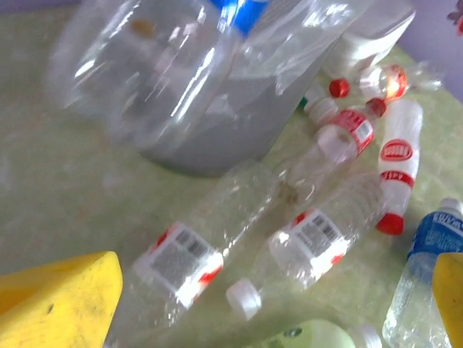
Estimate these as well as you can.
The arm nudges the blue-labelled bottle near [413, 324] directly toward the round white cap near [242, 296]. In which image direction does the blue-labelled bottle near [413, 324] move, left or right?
left

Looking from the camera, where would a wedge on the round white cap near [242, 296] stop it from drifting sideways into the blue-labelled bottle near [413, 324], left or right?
right

